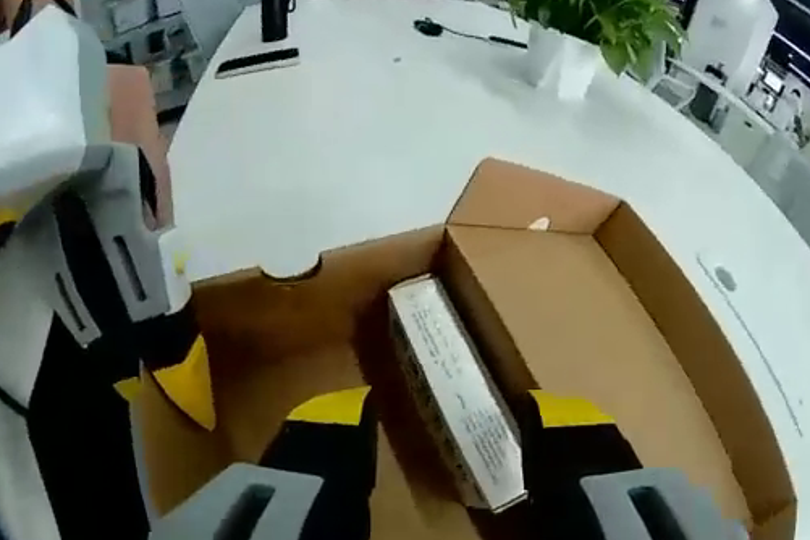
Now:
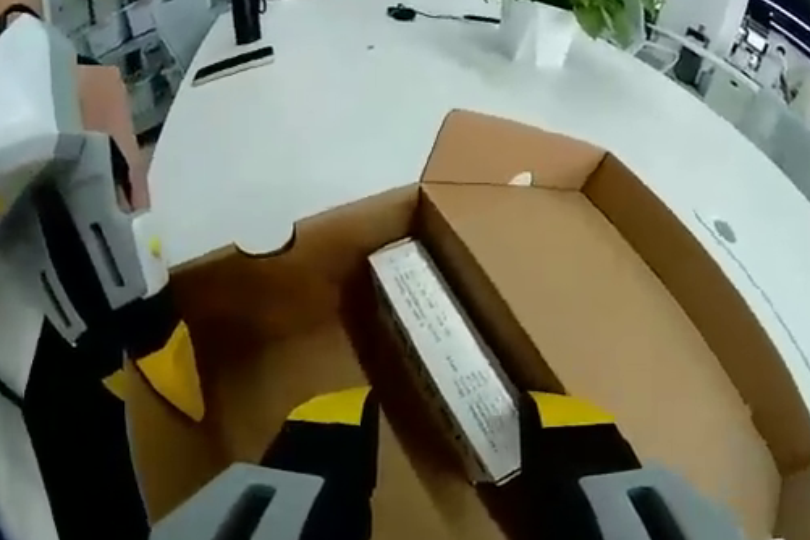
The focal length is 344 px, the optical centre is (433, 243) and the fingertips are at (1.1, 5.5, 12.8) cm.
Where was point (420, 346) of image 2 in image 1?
[431, 380]
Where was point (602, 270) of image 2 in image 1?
[606, 319]
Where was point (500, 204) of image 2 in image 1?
[518, 248]
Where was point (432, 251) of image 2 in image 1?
[450, 290]
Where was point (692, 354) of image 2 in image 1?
[682, 401]
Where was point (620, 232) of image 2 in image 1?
[625, 278]
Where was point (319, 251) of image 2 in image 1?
[341, 280]
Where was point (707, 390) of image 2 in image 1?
[693, 436]
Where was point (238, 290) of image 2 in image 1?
[258, 309]
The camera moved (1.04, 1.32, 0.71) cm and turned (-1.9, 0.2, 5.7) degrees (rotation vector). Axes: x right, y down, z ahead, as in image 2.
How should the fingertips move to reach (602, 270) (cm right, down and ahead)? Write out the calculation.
Match in image 1: (606, 319)
Lens distortion: too large to triangulate
Depth by eye ~ 17.1 cm
Right of the camera ~ 9.2 cm
Down from the camera ~ 1.5 cm
From the fingertips = (right, down, depth) - fingertips = (9.2, 1.5, 17.1) - (1.1, 5.5, 12.8) = (8.1, -4.0, 4.3) cm
Between the fingers? no
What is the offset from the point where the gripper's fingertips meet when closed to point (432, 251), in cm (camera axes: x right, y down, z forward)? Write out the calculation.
Match in image 1: (450, 290)
Lens distortion: small
Without the rotation = (450, 290) rotated by (1.9, -0.2, -5.7) degrees = (453, 277)
Disparity in y = 277 - 251 = 26 px
Pixels from centre = 277 - 243 = 34 px
Depth = (focal length * move down - pixels from centre * move ahead) / disparity = (344 * 1.32 - 34 * 0.71) / 26 = (454.08 - 24.14) / 26 = 429.94 / 26 = 16.5 cm
Right of the camera = (x - centre x) * depth / focal length = (432 - 433) * 16.5 / 344 = 0.0 cm
Down from the camera = (y - centre y) * depth / focal length = (251 - 243) * 16.5 / 344 = 0.4 cm
From the fingertips = (right, down, depth) - fingertips = (0.0, 0.4, 16.5) - (1.1, 5.5, 12.8) = (-1.1, -5.1, 3.7) cm
Between the fingers? no
